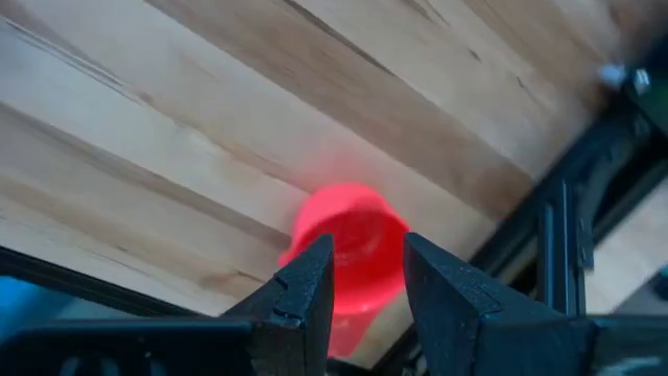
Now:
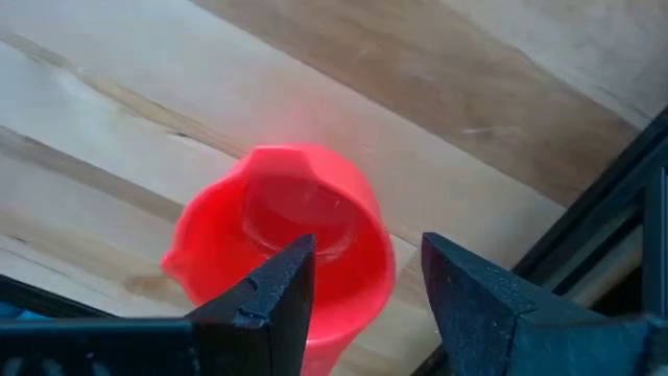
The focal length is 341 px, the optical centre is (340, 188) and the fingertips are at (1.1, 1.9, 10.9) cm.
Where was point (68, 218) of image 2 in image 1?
[167, 232]
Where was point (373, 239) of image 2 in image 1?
[395, 238]
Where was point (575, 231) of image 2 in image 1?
[502, 238]
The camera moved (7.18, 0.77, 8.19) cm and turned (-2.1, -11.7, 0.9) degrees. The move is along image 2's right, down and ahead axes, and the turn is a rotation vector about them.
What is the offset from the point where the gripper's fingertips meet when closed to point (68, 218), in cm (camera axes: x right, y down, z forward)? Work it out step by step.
Same point in image 1: (167, 232)
Lens distortion: small
Without the rotation = (167, 232) rotated by (2.1, 11.7, -0.9) degrees = (248, 218)
Disparity in x = 248 - 68 = 180 px
Pixels from centre = 248 - 340 = -92 px
Depth = (focal length × move right - pixels from centre × move ahead) / disparity = (341 × 7.18 - (-92) × 8.19) / 180 = (2448.38 - (-753.48)) / 180 = 3201.86 / 180 = 17.8 cm
Right of the camera ≈ -14.4 cm
Down from the camera ≈ 1.6 cm
Offset = (right, down, depth) - fingertips = (-14.4, 1.6, 17.8) - (1.1, 1.9, 10.9) = (-15.5, -0.3, 6.9) cm
Between the fingers? no
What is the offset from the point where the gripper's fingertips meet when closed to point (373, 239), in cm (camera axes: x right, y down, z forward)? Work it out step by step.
Same point in image 1: (395, 238)
Lens distortion: small
Without the rotation = (395, 238) rotated by (2.1, 11.7, -0.9) degrees = (470, 226)
Disparity in x = 470 - 373 = 97 px
Pixels from centre = 470 - 340 = 130 px
Depth = (focal length × move right - pixels from centre × move ahead) / disparity = (341 × 7.18 - 130 × 8.19) / 97 = (2448.38 - 1064.7) / 97 = 1383.68 / 97 = 14.3 cm
Right of the camera = (x - centre x) × depth / focal length = (373 - 340) × 14.3 / 341 = 1.4 cm
Down from the camera = (y - centre y) × depth / focal length = (239 - 188) × 14.3 / 341 = 2.1 cm
Offset = (right, down, depth) - fingertips = (1.4, 2.1, 14.3) - (1.1, 1.9, 10.9) = (0.3, 0.2, 3.4) cm
Between the fingers? no
